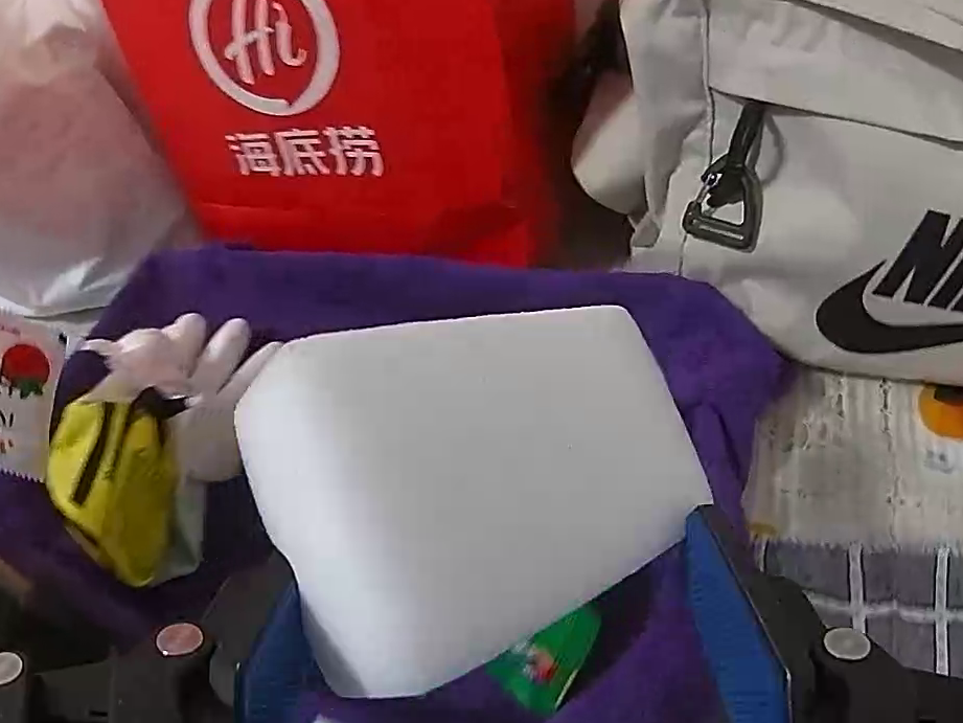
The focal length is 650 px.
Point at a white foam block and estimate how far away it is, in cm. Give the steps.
Pixel: (451, 484)
Edges: (416, 323), (535, 630)
Apparent size = √((535 − 416)² + (630 − 323)²) = 329 px
Physical size ≈ 5.4 cm
Depth = focal length × physical size / apparent size = 650 × 5.4 / 329 = 10.7 cm
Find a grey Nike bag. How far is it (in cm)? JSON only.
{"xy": [927, 177], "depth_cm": 20.7}
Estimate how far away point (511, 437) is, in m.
0.108
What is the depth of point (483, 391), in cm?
11.0
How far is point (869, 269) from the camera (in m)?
0.233
